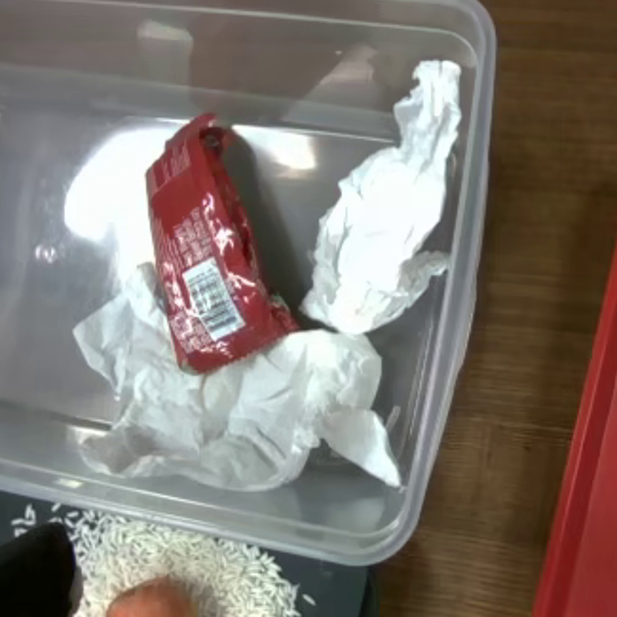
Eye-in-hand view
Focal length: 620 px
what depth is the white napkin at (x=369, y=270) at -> Approximately 25.5 cm
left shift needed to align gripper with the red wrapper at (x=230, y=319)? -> Yes
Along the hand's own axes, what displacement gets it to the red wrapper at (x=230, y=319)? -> Left: 6.3 cm, down: 3.6 cm, forward: 16.9 cm
